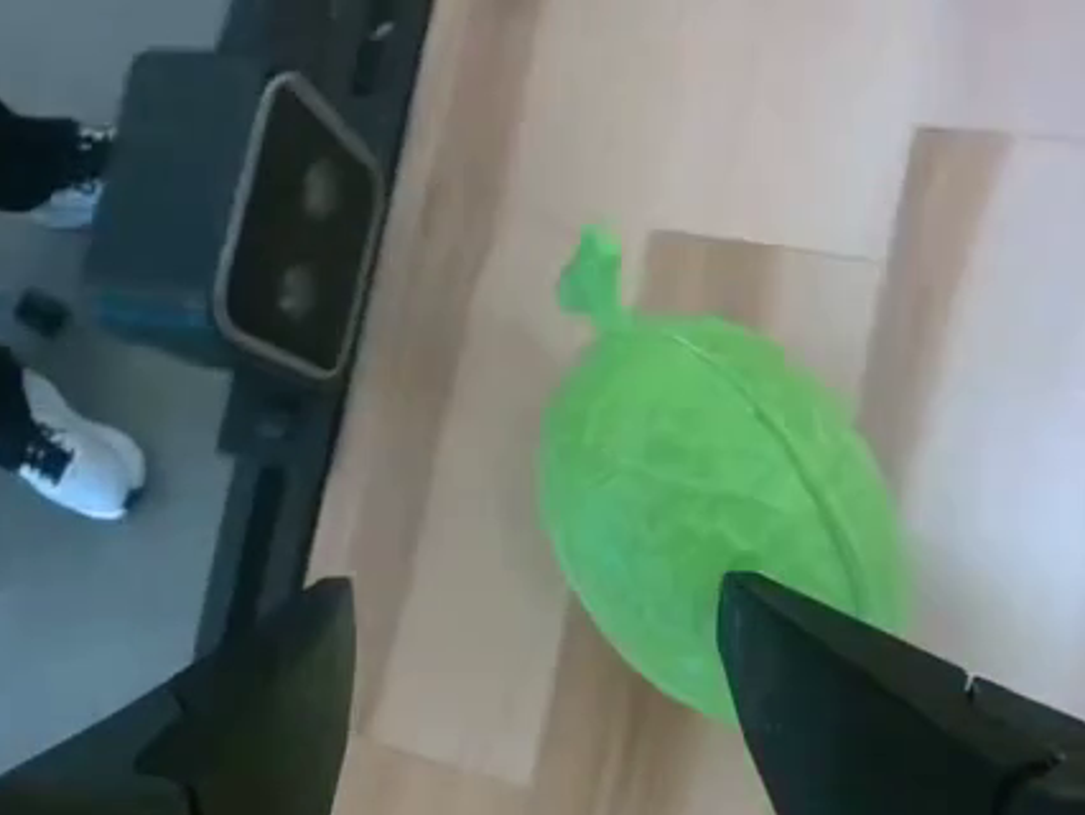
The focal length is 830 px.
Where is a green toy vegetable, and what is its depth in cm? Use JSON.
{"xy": [727, 497], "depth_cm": 11.2}
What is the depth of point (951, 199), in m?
0.148
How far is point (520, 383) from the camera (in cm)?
16.4
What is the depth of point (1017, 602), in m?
0.141
